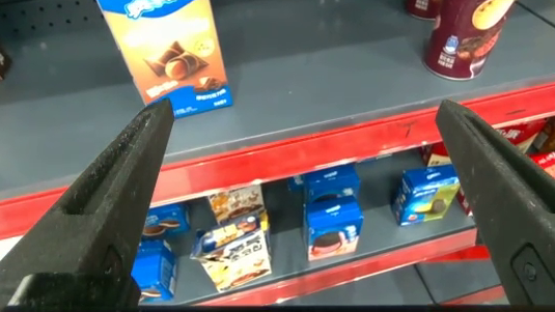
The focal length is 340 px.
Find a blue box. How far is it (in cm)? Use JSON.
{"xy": [159, 32], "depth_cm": 28.8}
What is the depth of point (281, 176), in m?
0.352
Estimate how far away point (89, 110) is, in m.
0.381
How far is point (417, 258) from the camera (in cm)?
70.0
